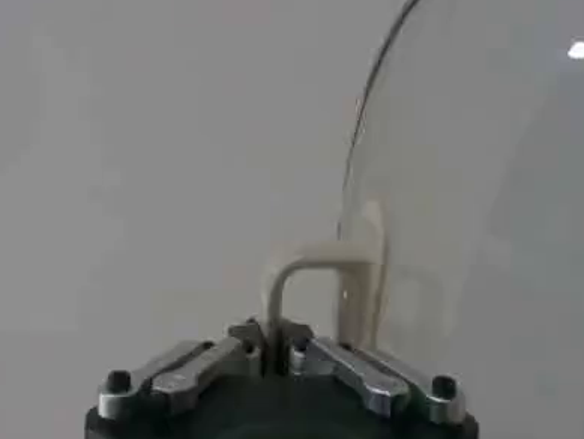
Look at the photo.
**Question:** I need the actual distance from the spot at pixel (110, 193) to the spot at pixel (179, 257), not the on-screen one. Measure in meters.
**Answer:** 0.129

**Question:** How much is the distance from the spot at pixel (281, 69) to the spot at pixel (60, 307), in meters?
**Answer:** 0.466

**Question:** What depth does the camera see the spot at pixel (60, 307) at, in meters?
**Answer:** 0.701

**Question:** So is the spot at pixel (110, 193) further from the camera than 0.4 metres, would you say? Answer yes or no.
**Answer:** Yes

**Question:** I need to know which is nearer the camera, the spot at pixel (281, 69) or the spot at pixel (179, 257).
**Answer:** spot at pixel (281, 69)

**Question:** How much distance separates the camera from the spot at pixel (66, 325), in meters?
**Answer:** 0.705

